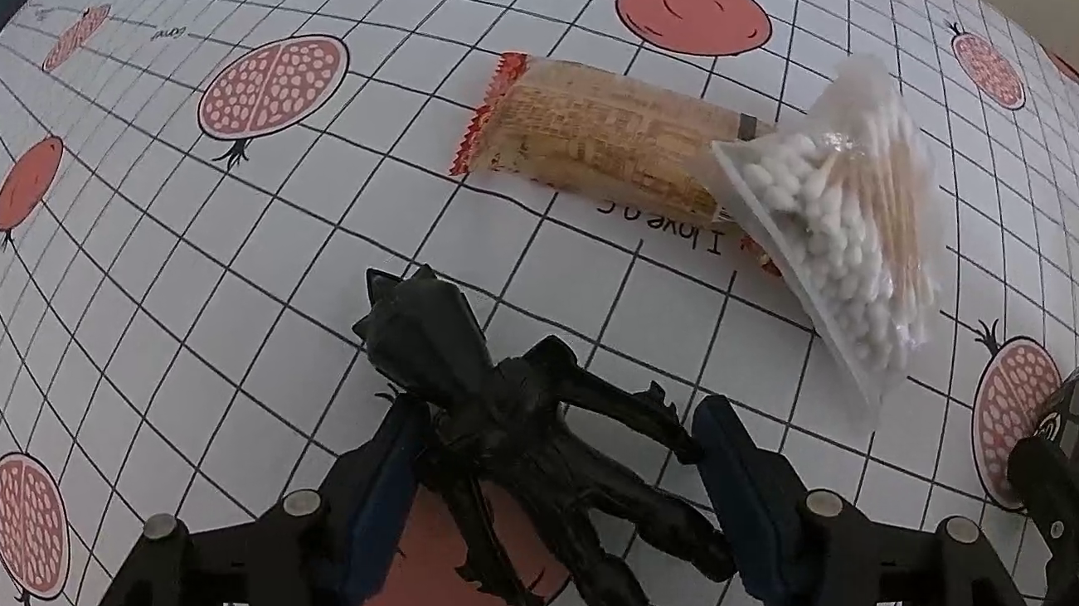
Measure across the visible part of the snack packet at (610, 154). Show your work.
Real span ~ 3.9 cm
Edge pixels: (600, 203), (627, 76)
Span in pixels = sqrt((627 - 600)**2 + (203 - 76)**2) = 130 px
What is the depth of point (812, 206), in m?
0.104
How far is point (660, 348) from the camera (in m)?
0.135
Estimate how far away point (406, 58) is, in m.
0.180
